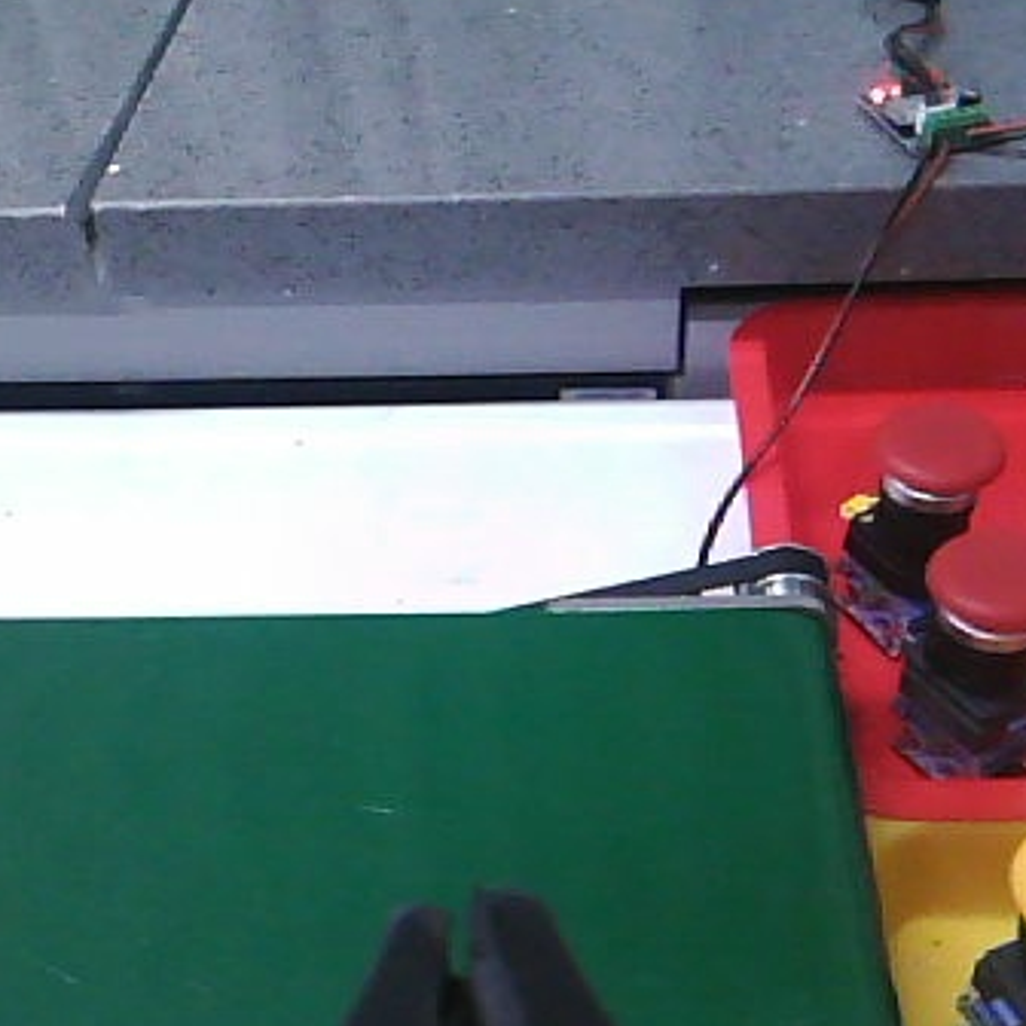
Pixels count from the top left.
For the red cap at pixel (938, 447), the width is 3.6 cm.
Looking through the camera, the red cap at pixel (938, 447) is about 44.1 cm away.
